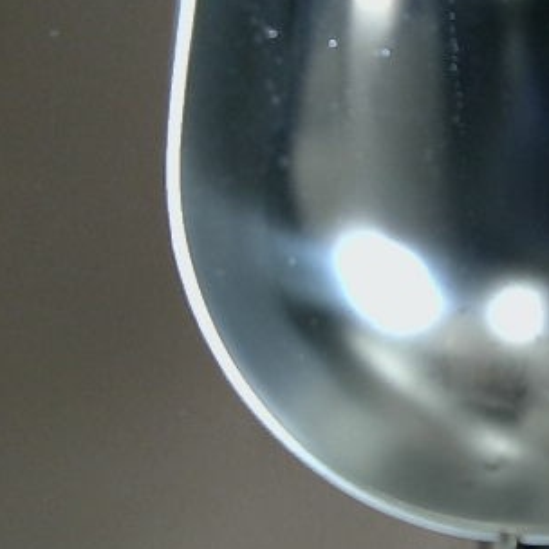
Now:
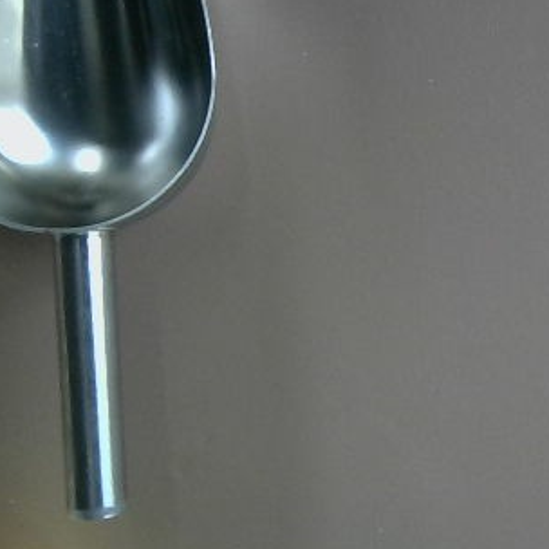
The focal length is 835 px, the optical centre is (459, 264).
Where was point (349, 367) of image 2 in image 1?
out of view
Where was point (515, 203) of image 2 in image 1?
out of view
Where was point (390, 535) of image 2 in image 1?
out of view
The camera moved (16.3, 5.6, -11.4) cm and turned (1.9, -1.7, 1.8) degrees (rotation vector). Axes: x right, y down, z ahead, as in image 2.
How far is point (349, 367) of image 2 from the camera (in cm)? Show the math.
Match in image 1: out of view, so can't triangulate
Estimated depth ~ 32.5 cm
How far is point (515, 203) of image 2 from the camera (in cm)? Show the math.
Match in image 1: out of view, so can't triangulate
Estimated depth ~ 31.4 cm
